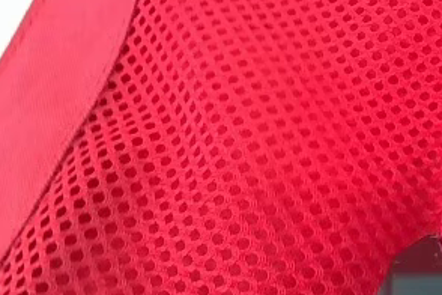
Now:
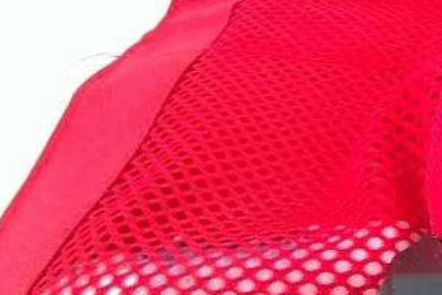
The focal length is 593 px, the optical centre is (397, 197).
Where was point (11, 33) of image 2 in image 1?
out of view
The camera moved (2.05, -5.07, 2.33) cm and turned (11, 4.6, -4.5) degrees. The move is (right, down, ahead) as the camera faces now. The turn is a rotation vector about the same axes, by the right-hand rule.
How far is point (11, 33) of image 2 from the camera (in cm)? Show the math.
In image 1: out of view, so can't triangulate
Estimated depth ≈ 20.7 cm
